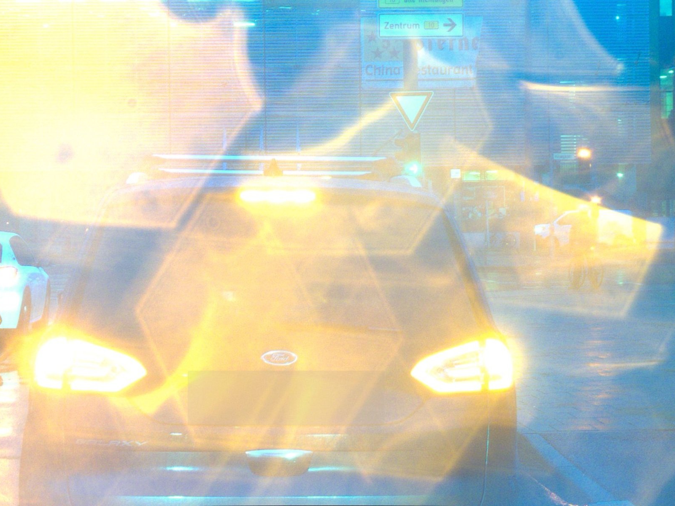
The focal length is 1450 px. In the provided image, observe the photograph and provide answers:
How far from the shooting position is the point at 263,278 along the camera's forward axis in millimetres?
4737

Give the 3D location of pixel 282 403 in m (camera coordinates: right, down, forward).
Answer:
(-0.18, 0.49, 4.72)

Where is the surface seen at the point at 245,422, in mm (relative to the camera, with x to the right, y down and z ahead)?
(-298, 547, 4682)

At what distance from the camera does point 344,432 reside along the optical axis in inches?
184

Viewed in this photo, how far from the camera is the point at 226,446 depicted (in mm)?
4669

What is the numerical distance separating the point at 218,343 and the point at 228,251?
299 millimetres

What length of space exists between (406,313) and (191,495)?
91 cm

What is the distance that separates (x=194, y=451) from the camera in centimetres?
468

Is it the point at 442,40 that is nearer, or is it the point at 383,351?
the point at 383,351

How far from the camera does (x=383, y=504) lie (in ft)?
15.5

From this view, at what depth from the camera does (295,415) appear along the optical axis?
4.72 meters

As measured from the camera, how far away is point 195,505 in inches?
184

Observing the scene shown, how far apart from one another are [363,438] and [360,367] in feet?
0.75

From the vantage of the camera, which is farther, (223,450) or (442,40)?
(442,40)

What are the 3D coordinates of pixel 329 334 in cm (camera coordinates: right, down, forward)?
(-3, 26, 474)

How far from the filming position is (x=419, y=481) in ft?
15.3

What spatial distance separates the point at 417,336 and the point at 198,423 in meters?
0.79

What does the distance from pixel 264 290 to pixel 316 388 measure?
0.36 m

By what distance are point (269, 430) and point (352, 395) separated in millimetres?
299

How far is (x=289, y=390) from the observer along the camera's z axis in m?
4.67

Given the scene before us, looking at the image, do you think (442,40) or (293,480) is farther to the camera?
(442,40)
